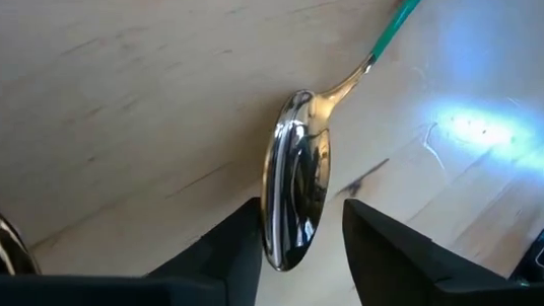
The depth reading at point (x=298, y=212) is 4.0 inches.
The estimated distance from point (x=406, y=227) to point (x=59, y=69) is 3.7 inches.
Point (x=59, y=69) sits 3.1 inches from the camera.
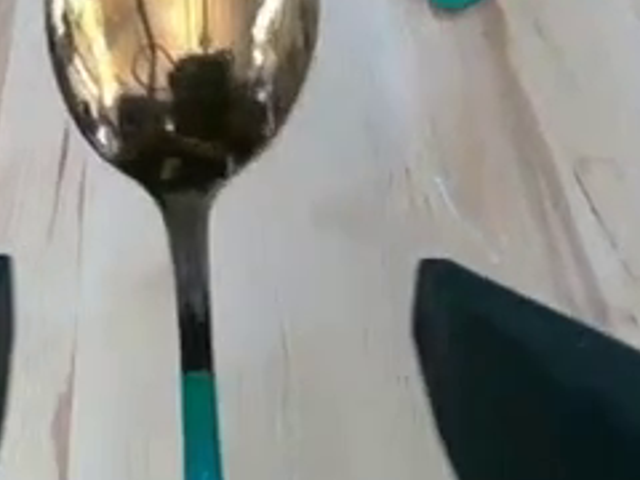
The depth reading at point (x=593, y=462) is 3.2 inches.
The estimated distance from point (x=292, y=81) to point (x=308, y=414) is 7.5 inches.
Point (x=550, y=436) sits 3.4 inches from the camera.
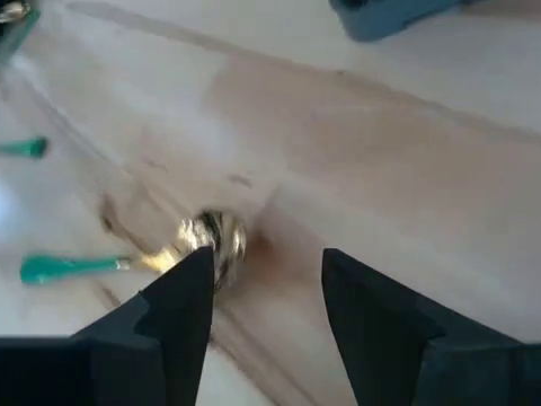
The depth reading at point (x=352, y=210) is 5.8 inches.
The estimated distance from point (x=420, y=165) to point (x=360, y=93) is 1.7 inches.
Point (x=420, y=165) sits 5.6 inches from the camera.
